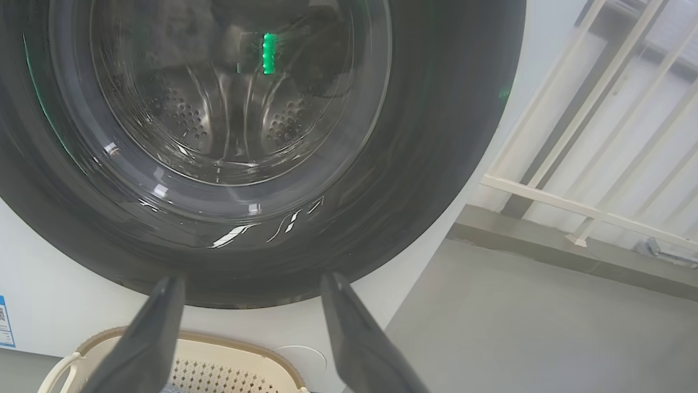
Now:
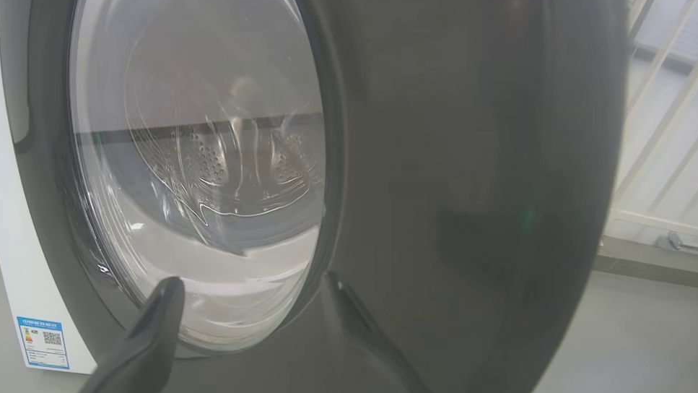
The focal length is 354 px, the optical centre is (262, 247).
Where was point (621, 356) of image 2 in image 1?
[596, 359]
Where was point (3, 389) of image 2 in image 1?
out of view
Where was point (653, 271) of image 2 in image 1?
[630, 276]
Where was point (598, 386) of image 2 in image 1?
[573, 389]
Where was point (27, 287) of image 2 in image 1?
out of view
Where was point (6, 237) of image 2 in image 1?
out of view
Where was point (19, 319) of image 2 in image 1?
out of view
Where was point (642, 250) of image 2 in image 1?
[622, 254]
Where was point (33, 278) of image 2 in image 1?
out of view
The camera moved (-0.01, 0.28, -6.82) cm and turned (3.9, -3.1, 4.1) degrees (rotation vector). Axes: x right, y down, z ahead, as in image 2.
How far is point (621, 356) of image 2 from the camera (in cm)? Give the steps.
In image 1: (596, 359)
Lens distortion: too large to triangulate
Estimated depth ≈ 95.7 cm
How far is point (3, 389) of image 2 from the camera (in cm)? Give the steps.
In image 1: out of view, so can't triangulate
Estimated depth ≈ 57.3 cm
